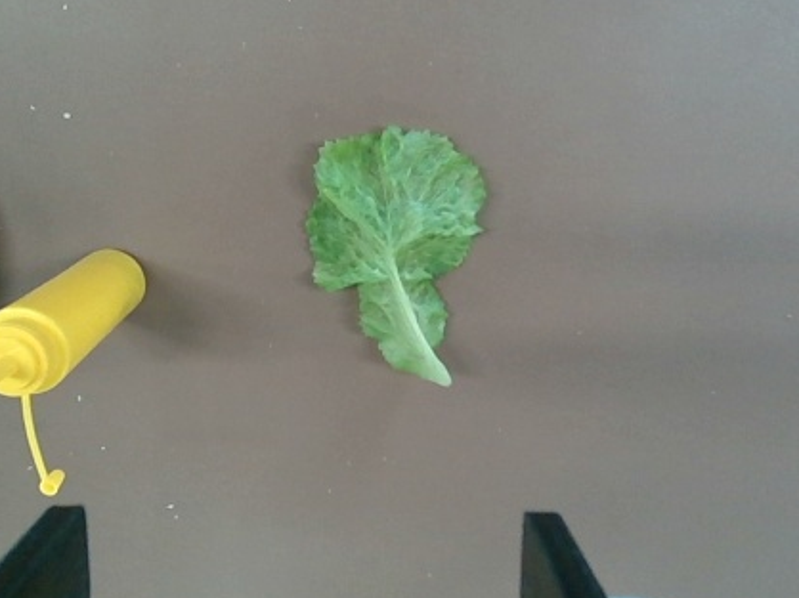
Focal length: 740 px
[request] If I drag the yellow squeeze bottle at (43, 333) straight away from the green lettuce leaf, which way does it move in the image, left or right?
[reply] left
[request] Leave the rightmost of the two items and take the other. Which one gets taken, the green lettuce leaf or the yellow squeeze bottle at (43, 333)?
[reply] the yellow squeeze bottle
